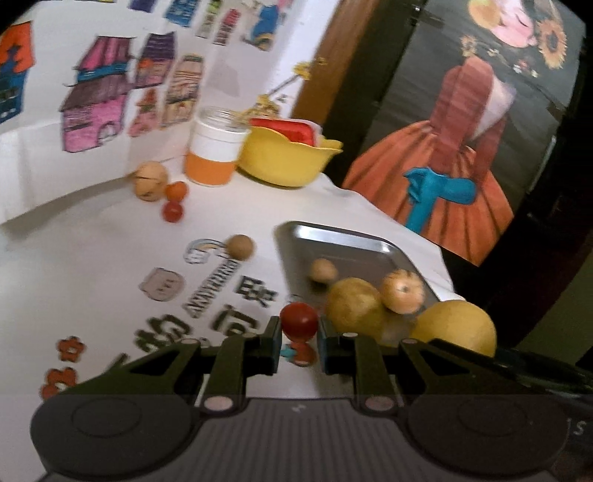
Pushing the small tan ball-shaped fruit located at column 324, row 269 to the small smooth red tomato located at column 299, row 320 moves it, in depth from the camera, closer
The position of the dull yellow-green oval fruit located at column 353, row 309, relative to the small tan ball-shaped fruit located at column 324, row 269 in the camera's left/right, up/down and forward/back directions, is 0.7 inches to the right, 1.2 inches down and 2.9 inches back.
